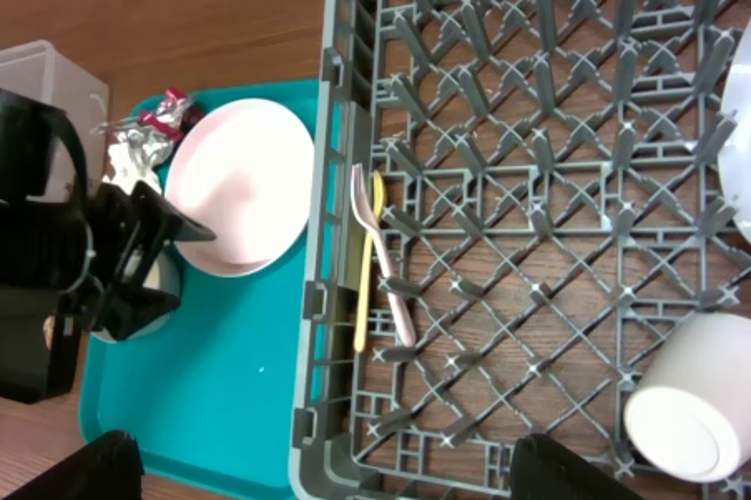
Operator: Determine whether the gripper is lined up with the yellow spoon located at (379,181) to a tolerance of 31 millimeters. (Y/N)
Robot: N
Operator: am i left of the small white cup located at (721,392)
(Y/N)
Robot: Y
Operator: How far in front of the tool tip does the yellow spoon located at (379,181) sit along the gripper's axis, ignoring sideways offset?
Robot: Roughly 38.7 centimeters ahead of the tips.
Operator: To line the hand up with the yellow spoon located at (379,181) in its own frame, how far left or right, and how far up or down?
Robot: Move the gripper 4.5 centimeters right and 6.0 centimeters down.
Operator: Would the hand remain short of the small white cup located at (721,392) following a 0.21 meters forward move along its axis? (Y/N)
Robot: N
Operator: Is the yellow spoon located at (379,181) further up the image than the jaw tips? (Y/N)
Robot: Y.
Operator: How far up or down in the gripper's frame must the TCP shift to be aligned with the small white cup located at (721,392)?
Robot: It's 10.7 centimeters down.
